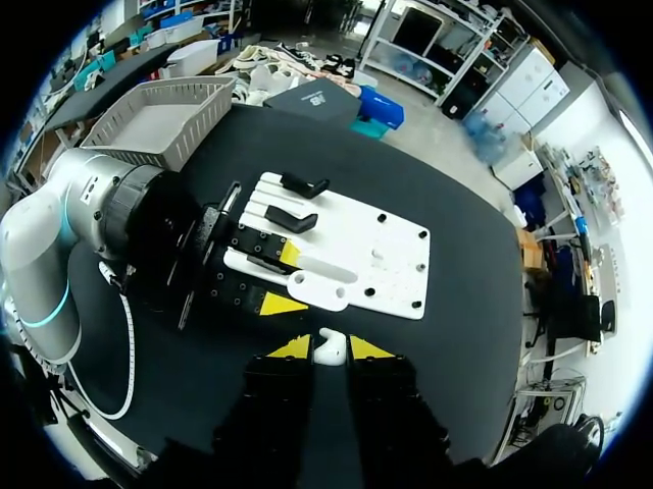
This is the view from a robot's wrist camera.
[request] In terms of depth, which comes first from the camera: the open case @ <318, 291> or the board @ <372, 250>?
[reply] The open case
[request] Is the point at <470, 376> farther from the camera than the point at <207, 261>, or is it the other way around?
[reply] The point at <470, 376>
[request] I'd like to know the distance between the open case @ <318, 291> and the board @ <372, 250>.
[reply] 168 millimetres
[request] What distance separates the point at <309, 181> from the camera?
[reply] 335 millimetres
